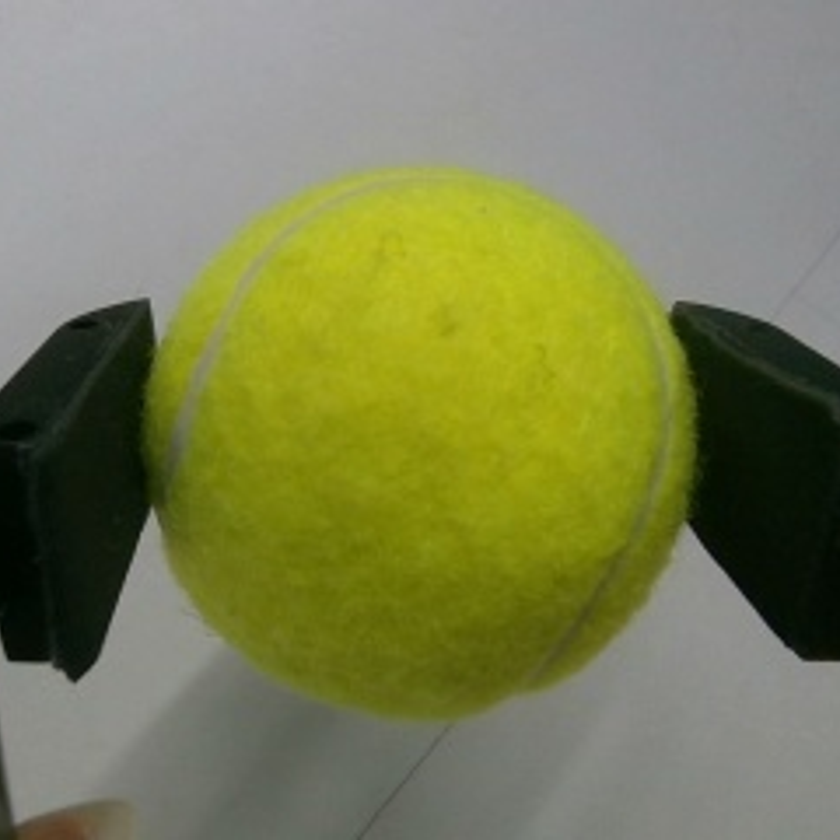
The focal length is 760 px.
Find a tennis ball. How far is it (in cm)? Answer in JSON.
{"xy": [418, 411], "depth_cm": 7.0}
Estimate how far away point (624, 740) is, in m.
0.16
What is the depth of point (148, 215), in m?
0.22
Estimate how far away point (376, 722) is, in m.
0.16
